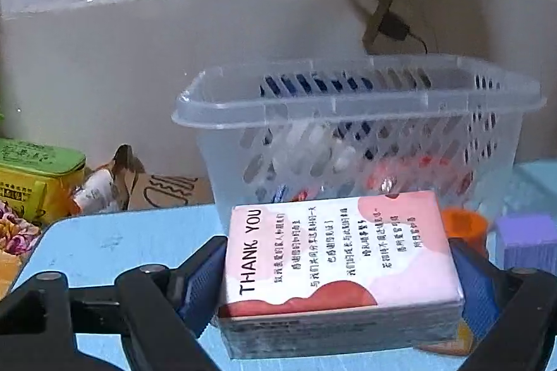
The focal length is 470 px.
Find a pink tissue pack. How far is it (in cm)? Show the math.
Pixel: (335, 276)
Edge pixels: (223, 284), (454, 266)
Size in pixels = sqrt((454 - 223)**2 + (284 - 266)**2) = 232 px
Physical size ~ 6.4 cm
Distance = focal length * physical size / size in pixels = 470 * 6.4 / 232 = 13.0 cm
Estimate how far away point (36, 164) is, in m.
0.900
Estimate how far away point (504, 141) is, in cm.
34.7
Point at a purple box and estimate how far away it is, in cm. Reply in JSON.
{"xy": [525, 239], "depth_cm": 26.8}
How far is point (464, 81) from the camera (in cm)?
47.7
